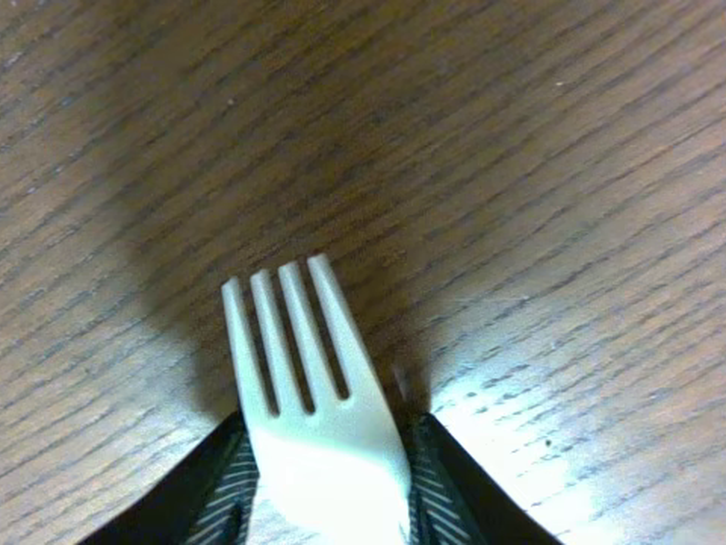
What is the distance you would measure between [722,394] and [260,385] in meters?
0.086

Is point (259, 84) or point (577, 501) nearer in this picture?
point (259, 84)

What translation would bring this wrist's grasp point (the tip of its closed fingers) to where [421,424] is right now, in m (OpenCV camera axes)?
(0.017, -0.007, -0.004)

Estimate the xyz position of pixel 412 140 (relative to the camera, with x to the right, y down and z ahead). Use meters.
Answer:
(0.007, -0.020, 0.076)

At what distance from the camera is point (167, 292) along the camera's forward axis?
0.275ft

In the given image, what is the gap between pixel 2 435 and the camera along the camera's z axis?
94mm

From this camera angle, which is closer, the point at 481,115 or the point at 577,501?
the point at 481,115

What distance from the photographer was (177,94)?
2.84 inches

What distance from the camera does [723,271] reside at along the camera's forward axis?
0.087 meters

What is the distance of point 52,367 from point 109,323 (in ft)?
0.052

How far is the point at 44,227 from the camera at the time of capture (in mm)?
79

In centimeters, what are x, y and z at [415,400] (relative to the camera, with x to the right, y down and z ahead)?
(1.0, 2.4, 9.4)

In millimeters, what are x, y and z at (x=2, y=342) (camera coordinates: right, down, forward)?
(-67, 13, 86)

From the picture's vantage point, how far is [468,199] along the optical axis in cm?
8.0

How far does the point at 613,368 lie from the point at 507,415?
21 millimetres

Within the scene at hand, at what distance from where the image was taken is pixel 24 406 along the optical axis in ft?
0.300

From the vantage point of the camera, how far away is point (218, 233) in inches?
3.17

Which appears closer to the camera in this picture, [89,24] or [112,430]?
[89,24]

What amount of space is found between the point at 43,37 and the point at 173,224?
0.033m

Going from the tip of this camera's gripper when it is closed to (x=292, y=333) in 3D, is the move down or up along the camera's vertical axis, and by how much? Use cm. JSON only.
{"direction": "up", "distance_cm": 2.4}

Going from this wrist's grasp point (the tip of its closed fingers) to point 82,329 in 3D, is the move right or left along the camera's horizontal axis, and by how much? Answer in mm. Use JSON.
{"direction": "left", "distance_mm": 44}

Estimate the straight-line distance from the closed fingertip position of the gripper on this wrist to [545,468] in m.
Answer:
0.044

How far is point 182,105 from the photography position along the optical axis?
7.3cm

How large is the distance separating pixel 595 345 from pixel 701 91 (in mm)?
44

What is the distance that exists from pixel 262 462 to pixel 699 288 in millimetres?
83
